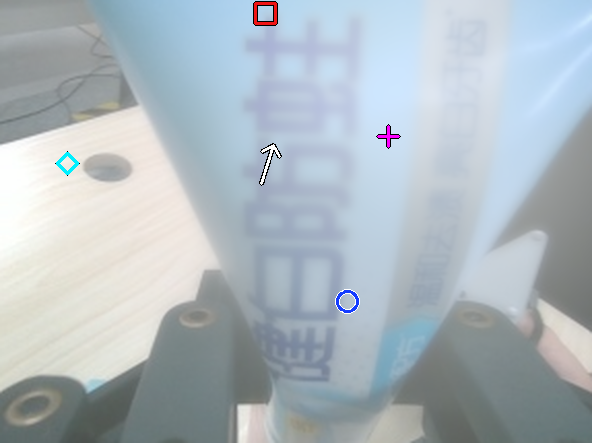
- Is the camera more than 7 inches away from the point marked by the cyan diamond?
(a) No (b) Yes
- b
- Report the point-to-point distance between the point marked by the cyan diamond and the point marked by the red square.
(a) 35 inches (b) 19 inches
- b
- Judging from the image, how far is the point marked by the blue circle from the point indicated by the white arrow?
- 1 inch
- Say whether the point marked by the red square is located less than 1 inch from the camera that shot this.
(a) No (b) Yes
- a
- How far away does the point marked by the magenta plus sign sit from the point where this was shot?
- 2 inches
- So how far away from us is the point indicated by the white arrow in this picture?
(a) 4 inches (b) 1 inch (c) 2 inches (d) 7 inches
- c
